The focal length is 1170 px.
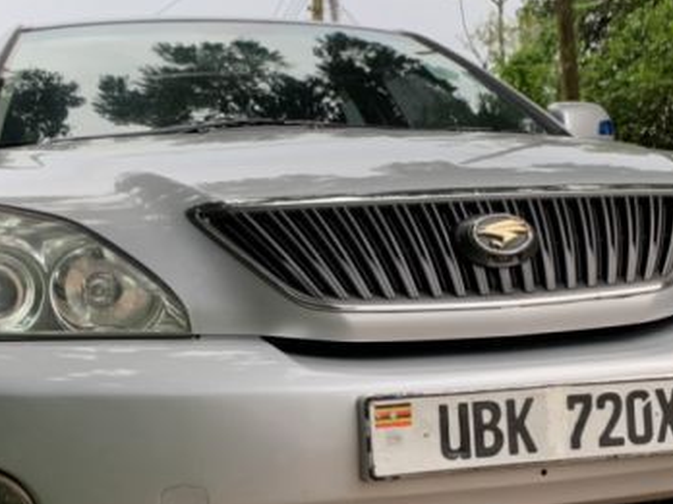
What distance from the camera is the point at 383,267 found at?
181 cm

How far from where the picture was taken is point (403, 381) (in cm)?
171

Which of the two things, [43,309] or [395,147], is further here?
[395,147]

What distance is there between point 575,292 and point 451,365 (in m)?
0.27

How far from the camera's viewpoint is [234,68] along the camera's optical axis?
3.00 meters

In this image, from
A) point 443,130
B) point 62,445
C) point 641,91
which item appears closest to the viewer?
point 62,445

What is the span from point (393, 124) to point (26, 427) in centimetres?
147

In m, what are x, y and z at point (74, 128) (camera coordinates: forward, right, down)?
(2.61, -0.57, -0.27)

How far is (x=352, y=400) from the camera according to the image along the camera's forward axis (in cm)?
168

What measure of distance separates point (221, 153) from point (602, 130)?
4.66ft

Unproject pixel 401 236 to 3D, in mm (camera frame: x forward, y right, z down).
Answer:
(1851, 103, -24)

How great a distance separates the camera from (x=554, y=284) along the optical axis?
1.89 metres

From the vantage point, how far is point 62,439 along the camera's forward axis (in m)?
1.64

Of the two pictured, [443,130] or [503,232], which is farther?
[443,130]

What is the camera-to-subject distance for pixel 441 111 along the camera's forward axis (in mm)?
3065

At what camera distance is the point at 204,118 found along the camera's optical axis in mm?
2708

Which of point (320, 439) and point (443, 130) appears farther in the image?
point (443, 130)

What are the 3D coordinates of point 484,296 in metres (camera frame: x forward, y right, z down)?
(1.84, 0.23, 0.07)

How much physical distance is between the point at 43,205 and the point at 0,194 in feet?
0.33

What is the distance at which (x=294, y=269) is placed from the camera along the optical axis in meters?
1.79

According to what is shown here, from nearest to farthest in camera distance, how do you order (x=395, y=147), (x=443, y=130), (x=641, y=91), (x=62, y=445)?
(x=62, y=445) < (x=395, y=147) < (x=443, y=130) < (x=641, y=91)

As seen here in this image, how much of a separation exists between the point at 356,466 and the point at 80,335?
46 cm

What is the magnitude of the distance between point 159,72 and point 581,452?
1590 mm
